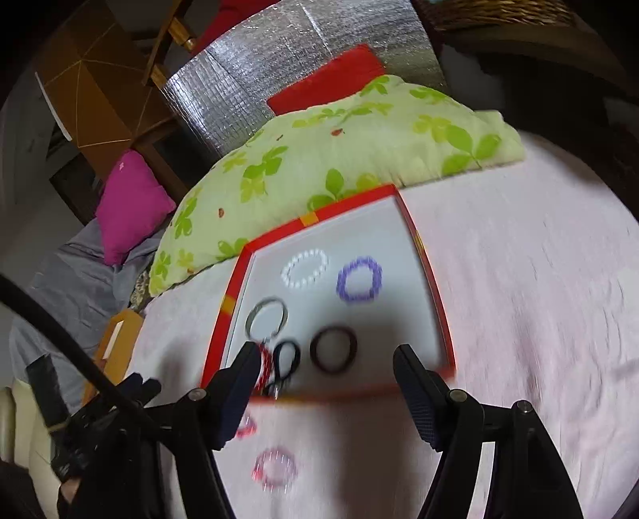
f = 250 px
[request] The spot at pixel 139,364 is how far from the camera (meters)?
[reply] Roughly 0.413 m from the viewpoint.
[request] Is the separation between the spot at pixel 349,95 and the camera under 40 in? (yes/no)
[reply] yes
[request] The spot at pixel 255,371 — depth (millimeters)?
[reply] I'd say 103 mm.
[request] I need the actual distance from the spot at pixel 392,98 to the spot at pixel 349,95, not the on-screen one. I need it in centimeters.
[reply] They're about 34.0 cm apart.
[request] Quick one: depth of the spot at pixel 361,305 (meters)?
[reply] Depth: 0.246 m.
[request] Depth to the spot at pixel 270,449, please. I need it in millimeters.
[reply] 191 mm.
